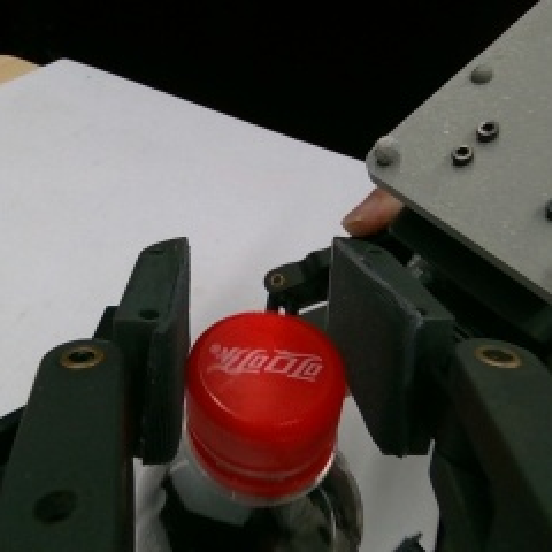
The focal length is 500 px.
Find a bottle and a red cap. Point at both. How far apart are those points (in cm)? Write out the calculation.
Bottle: pixel (254, 491), depth: about 9.1 cm
Red cap: pixel (263, 399), depth: about 8.9 cm
Gap across the image: about 1.8 cm
Depth gap = 9.1 - 8.9 = 0.2 cm
Distance = sqrt(gap across the image^2 + depth gap^2) = sqrt(1.8^2 + 0.2^2) = 1.8 cm
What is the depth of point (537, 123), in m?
0.11
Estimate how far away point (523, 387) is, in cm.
6.6
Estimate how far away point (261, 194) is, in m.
0.45
